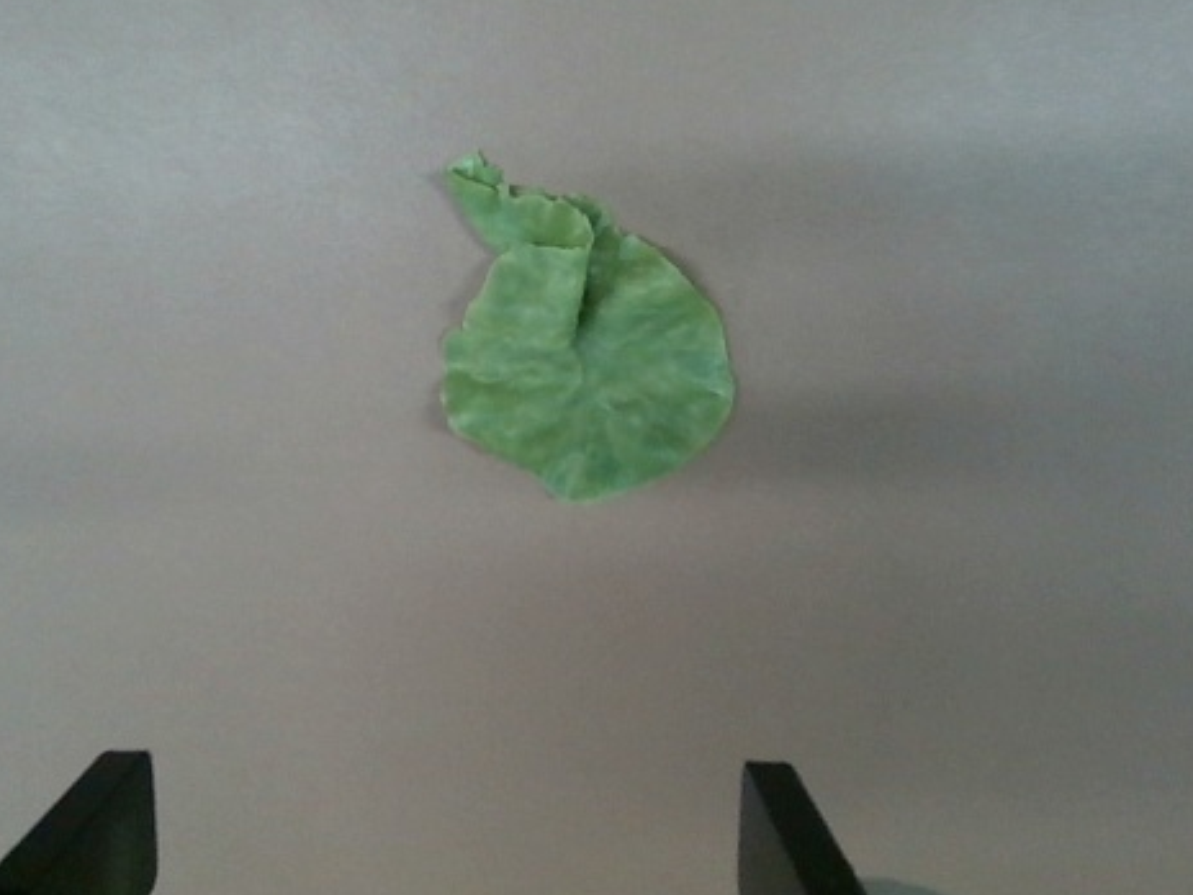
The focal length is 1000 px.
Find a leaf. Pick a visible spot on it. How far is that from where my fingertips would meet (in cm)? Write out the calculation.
Where the fingertips would meet: pixel (449, 809), depth ~ 16.4 cm
Leaf: pixel (587, 356), depth ~ 39.6 cm
Forward = object depth - fingertip depth = 39.6 - 16.4 = 23.2 cm
Right of the fingertips ~ 4.0 cm
Down from the fingertips ~ -9.3 cm
Total distance = sqrt(forward**2 + right**2 + down**2) = sqrt(23.2**2 + 4.0**2 + (-9.3)**2) = 25.3 cm
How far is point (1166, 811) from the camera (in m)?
0.450
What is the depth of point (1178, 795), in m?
0.448
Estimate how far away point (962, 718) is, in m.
0.439
